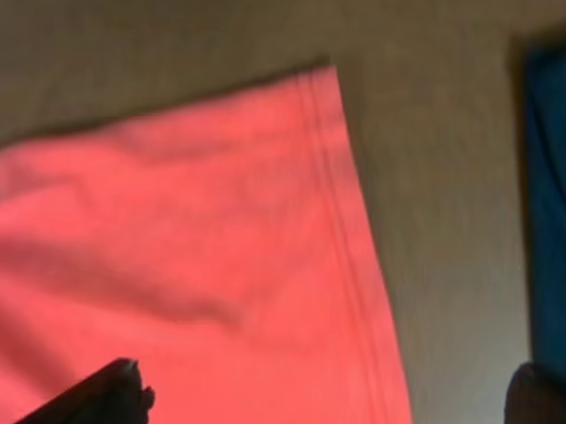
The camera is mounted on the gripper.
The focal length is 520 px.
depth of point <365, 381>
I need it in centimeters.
24.7 cm

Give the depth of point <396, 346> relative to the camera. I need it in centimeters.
24.4 cm

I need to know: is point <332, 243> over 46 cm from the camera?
Nope

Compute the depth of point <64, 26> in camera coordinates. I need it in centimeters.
27.0 cm

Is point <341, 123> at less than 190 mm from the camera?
Nope

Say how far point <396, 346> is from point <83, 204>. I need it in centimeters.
17.1 cm

